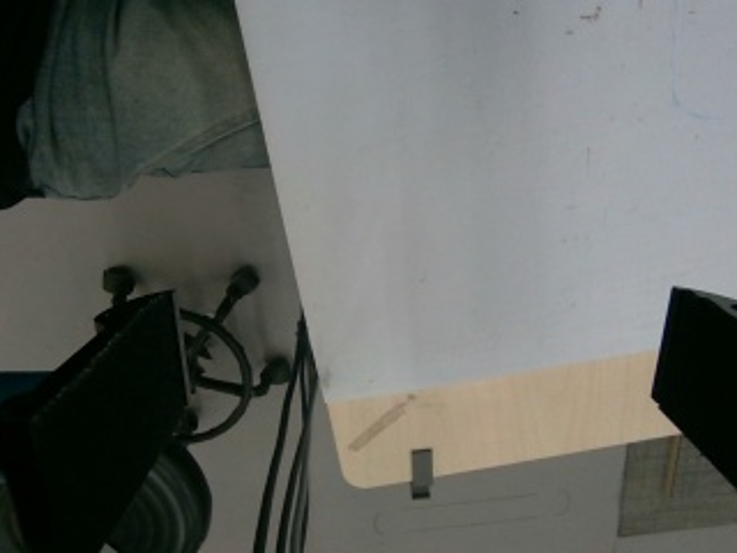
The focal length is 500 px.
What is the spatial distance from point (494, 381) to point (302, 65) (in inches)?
12.88

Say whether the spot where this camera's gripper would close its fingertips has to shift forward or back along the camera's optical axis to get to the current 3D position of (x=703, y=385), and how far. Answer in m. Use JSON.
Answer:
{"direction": "back", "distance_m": 0.027}

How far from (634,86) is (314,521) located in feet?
4.724

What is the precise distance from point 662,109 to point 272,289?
916mm

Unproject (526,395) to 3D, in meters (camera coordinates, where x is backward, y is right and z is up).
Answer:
(-0.489, 0.154, -0.116)

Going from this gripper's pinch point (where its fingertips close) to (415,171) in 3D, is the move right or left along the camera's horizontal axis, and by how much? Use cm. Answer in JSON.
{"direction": "right", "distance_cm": 2.7}

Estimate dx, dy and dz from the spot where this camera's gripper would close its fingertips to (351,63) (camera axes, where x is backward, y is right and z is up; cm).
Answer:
(-23.6, -2.0, 15.5)

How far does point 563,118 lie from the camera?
14.62 inches

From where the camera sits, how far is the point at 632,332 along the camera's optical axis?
1.454 feet

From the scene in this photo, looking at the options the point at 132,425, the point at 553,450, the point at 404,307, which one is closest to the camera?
the point at 132,425

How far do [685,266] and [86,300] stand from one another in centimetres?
116.1

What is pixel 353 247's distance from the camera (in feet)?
1.300

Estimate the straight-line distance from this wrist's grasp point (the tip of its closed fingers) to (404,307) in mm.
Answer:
308

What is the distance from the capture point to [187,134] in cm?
45.0

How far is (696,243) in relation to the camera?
417mm

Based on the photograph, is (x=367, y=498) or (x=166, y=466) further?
(x=367, y=498)

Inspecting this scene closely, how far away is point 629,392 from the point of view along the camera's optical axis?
49.5 cm

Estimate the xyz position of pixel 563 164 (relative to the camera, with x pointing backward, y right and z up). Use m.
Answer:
(-0.384, 0.149, 0.086)

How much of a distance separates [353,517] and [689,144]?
4.552 ft

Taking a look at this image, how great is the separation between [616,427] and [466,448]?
0.154m

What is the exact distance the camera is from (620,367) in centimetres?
48.4

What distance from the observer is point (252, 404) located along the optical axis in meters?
1.305

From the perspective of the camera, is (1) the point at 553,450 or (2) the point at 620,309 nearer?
(2) the point at 620,309

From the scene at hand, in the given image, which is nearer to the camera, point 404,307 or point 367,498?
point 404,307

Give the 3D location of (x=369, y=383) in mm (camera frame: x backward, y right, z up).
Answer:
(-446, 1, -95)

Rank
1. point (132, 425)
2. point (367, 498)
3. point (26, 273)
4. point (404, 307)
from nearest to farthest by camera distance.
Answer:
point (132, 425) → point (404, 307) → point (26, 273) → point (367, 498)

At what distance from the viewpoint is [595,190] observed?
393 mm
